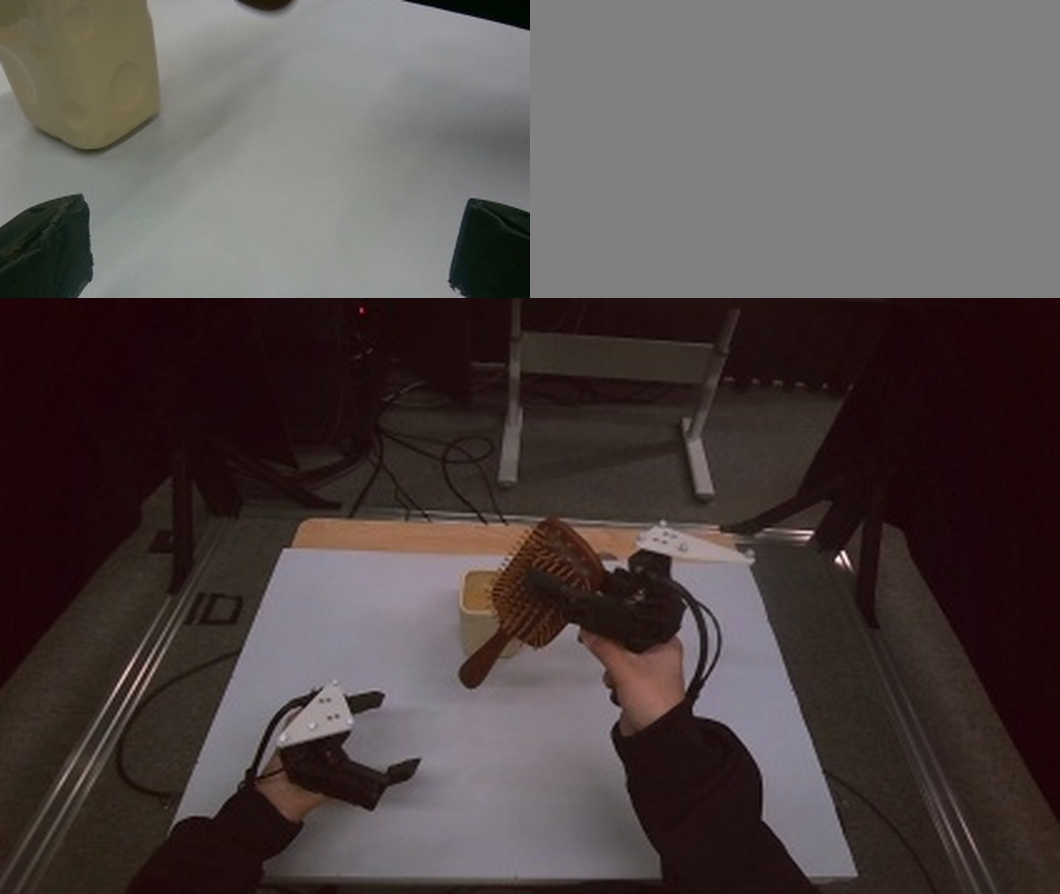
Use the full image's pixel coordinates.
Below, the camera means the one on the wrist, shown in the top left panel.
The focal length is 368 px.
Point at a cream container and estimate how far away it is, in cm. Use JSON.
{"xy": [82, 70], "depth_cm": 21.3}
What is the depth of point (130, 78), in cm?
24.7
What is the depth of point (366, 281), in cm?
20.0
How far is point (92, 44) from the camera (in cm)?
20.9
